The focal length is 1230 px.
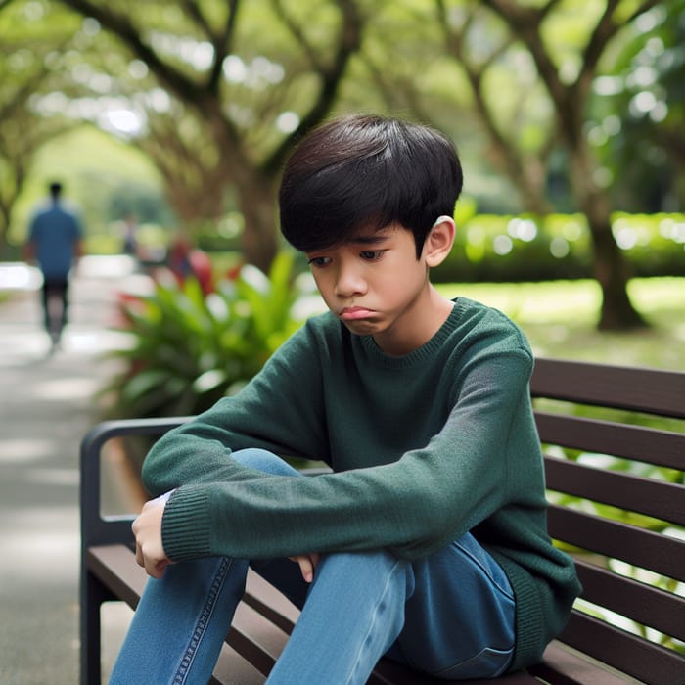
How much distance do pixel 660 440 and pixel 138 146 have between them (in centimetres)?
4345

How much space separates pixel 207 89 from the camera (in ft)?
42.4

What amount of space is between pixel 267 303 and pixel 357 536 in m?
5.29

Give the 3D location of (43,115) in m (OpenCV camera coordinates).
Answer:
(-10.14, -7.68, 41.88)

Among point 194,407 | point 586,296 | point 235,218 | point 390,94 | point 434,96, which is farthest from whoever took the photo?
point 235,218

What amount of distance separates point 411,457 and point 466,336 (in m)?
0.34

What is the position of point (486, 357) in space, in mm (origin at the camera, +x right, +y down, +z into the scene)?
(265, 28, 2264)

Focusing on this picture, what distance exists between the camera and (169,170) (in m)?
44.3

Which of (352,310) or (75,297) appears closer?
(352,310)

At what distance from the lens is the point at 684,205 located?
29297mm

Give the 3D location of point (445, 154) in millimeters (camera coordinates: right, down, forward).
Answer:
(195, -356, 2336)

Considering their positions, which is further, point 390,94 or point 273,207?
point 390,94

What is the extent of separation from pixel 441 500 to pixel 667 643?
1.78 m

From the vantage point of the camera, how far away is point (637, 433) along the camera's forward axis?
261 centimetres

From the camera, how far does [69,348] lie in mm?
14078

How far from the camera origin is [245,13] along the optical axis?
77.8ft

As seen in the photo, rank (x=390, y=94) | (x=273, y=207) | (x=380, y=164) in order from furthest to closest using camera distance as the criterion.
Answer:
(x=390, y=94) > (x=273, y=207) > (x=380, y=164)

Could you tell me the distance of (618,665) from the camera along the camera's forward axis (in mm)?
2477

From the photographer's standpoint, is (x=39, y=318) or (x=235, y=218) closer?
(x=39, y=318)

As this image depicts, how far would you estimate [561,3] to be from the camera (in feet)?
48.7

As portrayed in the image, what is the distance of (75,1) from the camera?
40.2 ft

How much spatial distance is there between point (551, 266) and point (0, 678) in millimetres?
19658

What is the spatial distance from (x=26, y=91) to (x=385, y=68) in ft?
34.9
